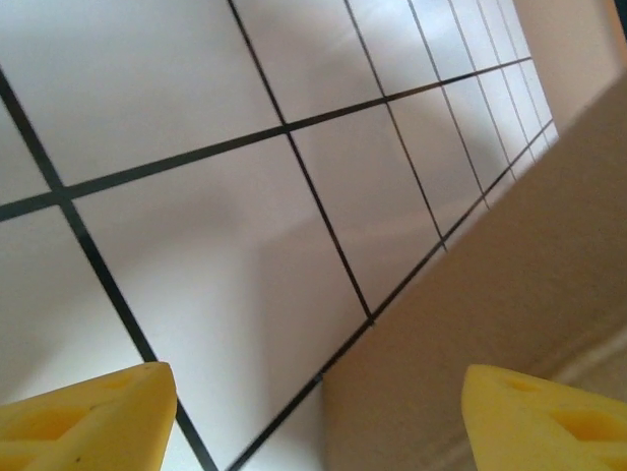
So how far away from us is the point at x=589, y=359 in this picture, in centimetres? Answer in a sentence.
From where the picture was taken, the point at x=589, y=359 is about 8.6 cm away.
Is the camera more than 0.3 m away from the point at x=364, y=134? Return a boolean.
False
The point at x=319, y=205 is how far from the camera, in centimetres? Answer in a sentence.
The z-distance from the camera to the point at x=319, y=205 is 18.9 cm.
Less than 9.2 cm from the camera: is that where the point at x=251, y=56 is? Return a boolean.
False
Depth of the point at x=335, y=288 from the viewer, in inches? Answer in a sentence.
Along the camera's viewing axis, the point at x=335, y=288 is 7.3 in out.
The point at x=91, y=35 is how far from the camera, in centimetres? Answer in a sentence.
The point at x=91, y=35 lies at roughly 12.8 cm from the camera.
